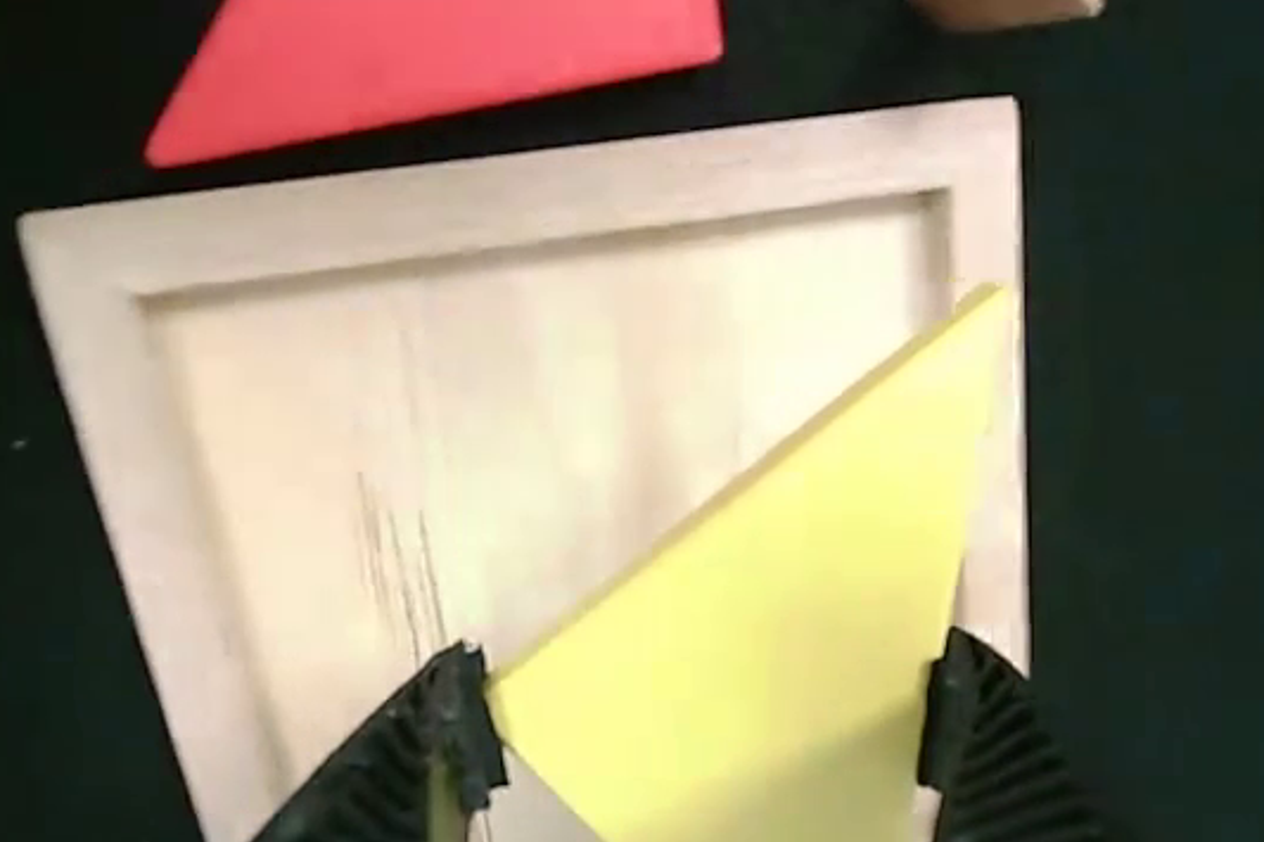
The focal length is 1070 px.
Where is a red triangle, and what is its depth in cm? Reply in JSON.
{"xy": [451, 53], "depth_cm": 12.2}
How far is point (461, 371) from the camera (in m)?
0.140
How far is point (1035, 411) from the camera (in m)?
0.165
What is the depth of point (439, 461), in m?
0.143
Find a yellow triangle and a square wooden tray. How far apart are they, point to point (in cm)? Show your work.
Yellow triangle: pixel (762, 715), depth ~ 12.9 cm
Square wooden tray: pixel (522, 451), depth ~ 14.5 cm
Difference in the image plane ~ 4.5 cm
Depth difference = 14.5 - 12.9 = 1.6 cm
Total distance = sqrt(difference in the image plane**2 + depth difference**2) = sqrt(4.5**2 + 1.6**2) = 4.8 cm
